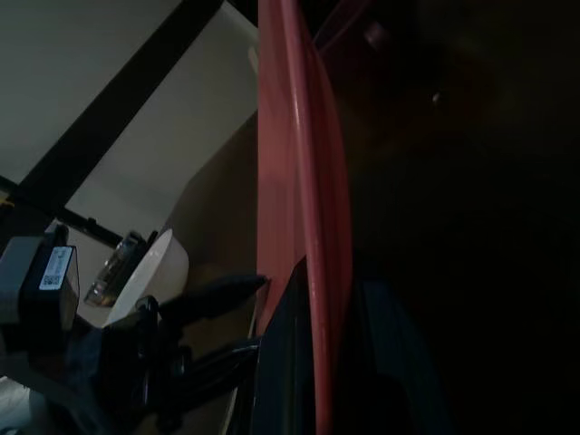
depth to the spot at pixel column 158, row 325	24 cm.
depth to the spot at pixel column 179, row 259	48 cm.
depth to the spot at pixel column 94, row 352	20 cm.
depth to the spot at pixel column 27, row 406	21 cm.
